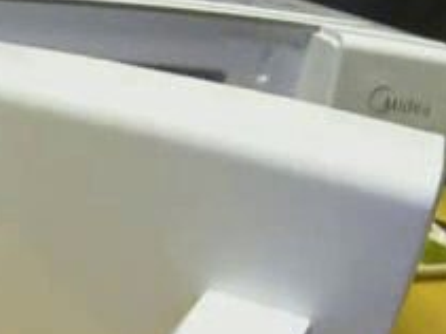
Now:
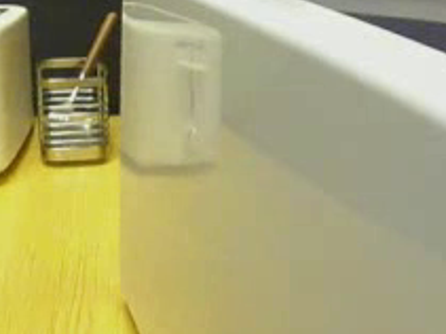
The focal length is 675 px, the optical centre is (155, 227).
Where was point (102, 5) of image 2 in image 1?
out of view
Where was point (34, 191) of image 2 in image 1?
out of view
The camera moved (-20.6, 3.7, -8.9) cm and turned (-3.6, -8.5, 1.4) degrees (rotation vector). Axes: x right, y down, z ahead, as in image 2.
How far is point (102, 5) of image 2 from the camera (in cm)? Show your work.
Same point in image 1: out of view, so can't triangulate
Depth by eye ≈ 75.9 cm
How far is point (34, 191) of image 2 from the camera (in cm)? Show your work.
Same point in image 1: out of view, so can't triangulate
Depth by eye ≈ 59.0 cm
